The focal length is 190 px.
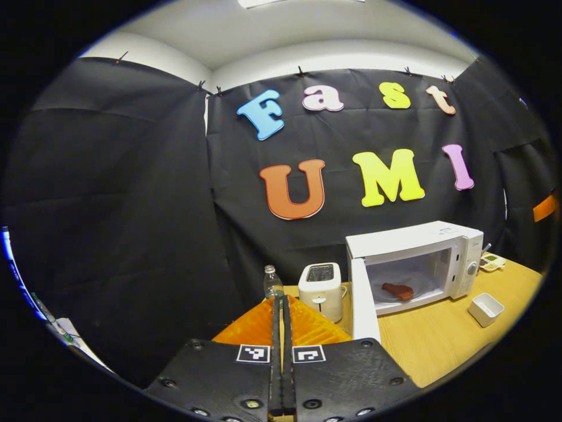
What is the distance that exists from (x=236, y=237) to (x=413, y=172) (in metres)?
0.98

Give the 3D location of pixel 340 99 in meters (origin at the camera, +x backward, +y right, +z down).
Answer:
(-0.829, 0.323, -0.706)

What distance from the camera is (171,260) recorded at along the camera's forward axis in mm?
655

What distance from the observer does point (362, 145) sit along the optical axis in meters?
0.82

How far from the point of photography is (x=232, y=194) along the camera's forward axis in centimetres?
87.3

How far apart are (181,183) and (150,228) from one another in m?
0.26

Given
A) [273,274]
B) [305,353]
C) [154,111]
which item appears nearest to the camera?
[305,353]

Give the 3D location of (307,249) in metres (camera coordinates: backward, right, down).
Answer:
(-0.848, 0.124, 0.203)

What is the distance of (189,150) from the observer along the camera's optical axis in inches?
30.74

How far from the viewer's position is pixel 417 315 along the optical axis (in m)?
0.34

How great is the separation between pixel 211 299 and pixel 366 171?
1014mm

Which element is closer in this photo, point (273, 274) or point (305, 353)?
point (305, 353)

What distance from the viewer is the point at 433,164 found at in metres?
0.73

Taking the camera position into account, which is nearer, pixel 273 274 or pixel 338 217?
pixel 273 274

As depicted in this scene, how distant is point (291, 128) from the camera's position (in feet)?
2.89

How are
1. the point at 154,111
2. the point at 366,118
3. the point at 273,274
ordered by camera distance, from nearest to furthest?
the point at 273,274
the point at 154,111
the point at 366,118

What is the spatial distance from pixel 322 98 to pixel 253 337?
44.30 inches

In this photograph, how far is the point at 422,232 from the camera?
0.47 m

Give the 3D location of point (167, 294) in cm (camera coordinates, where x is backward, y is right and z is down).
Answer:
(-60.0, -47.8, 39.0)

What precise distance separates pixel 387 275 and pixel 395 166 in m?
0.60

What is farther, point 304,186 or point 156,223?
point 304,186

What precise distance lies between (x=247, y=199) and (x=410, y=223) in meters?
0.81

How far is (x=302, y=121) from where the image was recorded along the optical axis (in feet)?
2.86
